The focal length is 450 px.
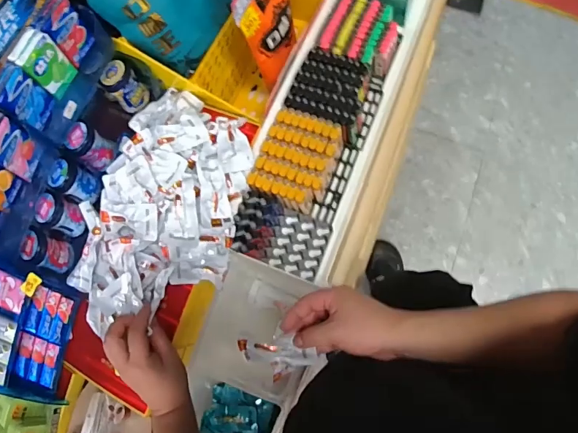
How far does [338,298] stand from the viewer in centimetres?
47.0

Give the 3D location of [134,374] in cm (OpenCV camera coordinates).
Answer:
(-18.4, 18.6, 48.0)

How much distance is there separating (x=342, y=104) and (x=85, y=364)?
52.1 cm

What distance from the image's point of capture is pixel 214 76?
64.3 centimetres

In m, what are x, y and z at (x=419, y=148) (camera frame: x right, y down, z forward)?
(0.451, -0.232, 1.492)

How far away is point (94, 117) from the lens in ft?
2.250

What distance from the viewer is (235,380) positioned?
2.359 feet

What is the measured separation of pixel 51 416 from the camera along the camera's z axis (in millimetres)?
518

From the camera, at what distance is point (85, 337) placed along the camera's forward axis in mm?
566

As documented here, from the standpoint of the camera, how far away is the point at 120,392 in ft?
1.843

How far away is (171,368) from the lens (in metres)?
0.509

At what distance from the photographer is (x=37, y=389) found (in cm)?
54.5

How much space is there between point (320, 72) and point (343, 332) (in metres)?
0.359

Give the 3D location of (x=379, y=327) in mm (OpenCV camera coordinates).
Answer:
(88, 114, 439)
